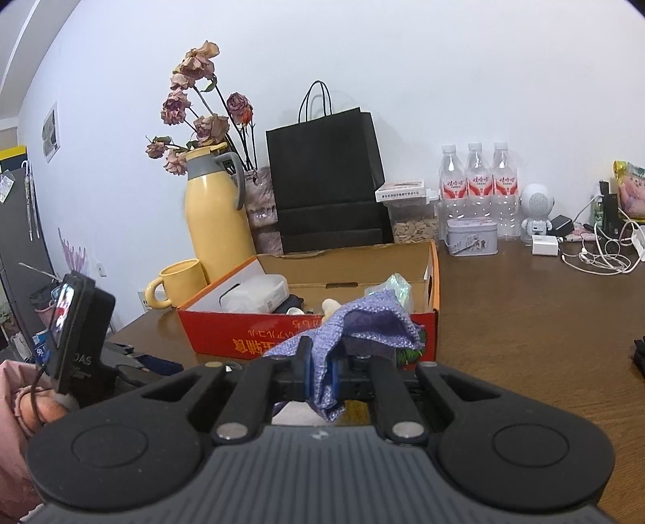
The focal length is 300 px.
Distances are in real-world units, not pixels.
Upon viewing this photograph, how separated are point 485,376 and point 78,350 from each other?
1.157 ft

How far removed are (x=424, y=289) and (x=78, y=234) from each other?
200.1 centimetres

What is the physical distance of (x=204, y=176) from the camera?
600 millimetres

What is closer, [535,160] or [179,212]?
[535,160]

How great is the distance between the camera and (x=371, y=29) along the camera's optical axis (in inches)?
22.30

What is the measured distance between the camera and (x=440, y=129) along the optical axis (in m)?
0.61

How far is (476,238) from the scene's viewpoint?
545 millimetres

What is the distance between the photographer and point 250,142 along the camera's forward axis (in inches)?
31.37

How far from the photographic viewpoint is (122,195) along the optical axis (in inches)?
44.45

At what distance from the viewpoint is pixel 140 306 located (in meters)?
1.36

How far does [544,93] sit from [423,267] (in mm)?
543

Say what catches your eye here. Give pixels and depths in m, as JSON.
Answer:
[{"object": "purple cloth", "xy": [363, 322], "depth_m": 0.113}]

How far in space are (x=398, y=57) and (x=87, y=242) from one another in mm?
1839

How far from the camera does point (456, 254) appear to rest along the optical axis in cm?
57.0

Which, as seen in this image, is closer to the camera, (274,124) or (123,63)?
(274,124)

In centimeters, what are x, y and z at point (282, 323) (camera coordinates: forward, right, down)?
(31.9, -4.2, 5.8)

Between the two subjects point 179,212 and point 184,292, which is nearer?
point 184,292

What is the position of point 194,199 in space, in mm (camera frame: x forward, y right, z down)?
(603, -277, -152)
